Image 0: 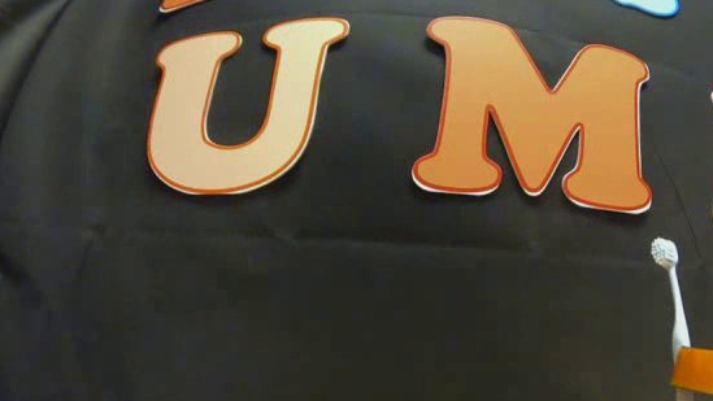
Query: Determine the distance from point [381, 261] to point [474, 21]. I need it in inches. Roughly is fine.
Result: Approx. 19 in
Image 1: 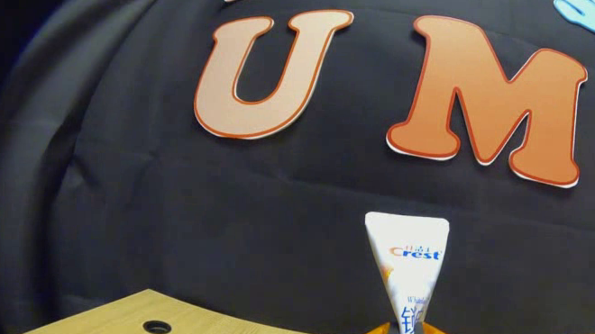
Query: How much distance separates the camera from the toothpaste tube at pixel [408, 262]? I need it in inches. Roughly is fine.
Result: Approx. 5 in
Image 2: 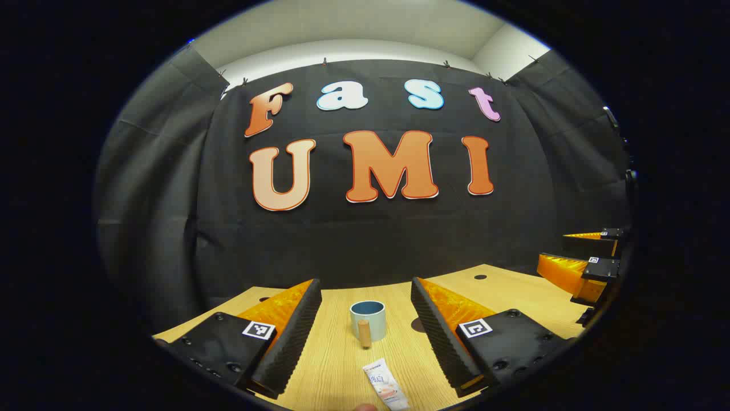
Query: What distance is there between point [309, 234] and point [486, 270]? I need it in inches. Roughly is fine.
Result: Approx. 32 in
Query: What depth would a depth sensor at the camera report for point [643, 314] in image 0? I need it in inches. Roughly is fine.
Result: Approx. 21 in
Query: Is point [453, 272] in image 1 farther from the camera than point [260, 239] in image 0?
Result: No
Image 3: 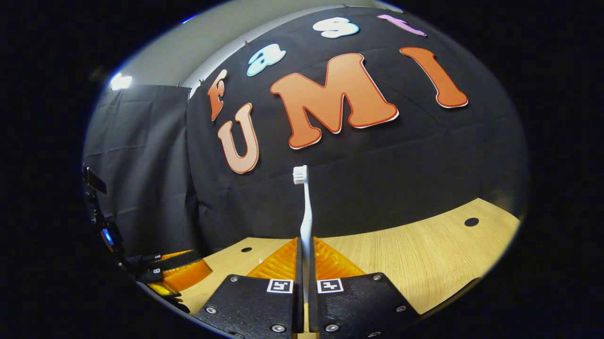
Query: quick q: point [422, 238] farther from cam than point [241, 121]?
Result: No
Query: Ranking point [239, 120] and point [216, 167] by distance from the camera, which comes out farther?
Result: Point [216, 167]
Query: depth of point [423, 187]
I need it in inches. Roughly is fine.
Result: Approx. 14 in
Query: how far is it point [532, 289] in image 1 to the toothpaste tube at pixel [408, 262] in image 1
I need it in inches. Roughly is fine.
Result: Approx. 19 in
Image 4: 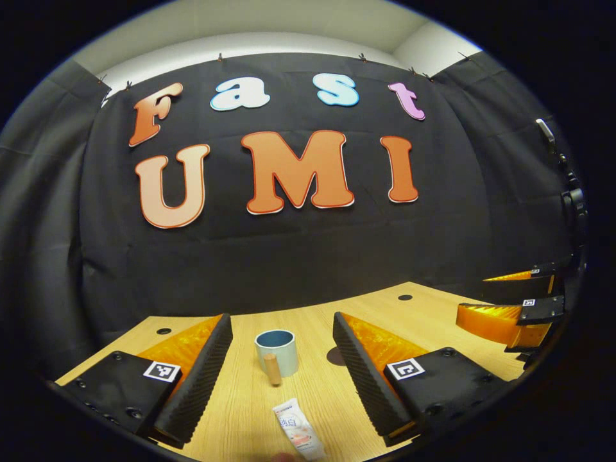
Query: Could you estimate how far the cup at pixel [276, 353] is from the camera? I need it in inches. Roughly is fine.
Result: Approx. 12 in
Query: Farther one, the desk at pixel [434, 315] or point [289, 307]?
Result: Point [289, 307]
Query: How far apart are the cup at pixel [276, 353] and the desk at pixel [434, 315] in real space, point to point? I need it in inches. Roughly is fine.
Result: Approx. 19 in
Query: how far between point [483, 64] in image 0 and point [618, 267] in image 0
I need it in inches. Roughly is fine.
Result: Approx. 17 in
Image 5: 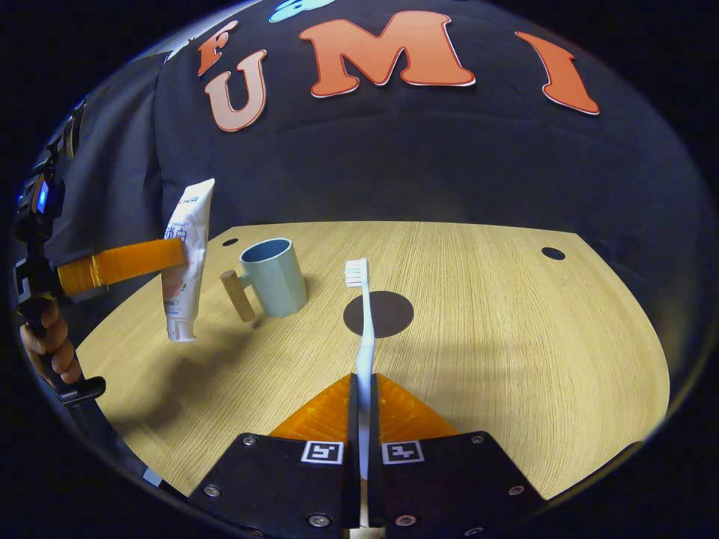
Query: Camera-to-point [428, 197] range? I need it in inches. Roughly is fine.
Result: Approx. 21 in
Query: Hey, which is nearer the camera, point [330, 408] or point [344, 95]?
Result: Point [330, 408]
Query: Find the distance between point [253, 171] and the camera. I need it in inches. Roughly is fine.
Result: Approx. 25 in
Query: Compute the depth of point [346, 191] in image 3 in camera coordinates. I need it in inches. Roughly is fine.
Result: Approx. 18 in
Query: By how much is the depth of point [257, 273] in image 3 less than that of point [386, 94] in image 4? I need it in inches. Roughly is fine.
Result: 29 in
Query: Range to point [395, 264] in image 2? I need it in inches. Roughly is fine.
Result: Approx. 29 in
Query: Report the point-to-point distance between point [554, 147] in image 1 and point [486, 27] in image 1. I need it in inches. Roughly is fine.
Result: Approx. 13 in
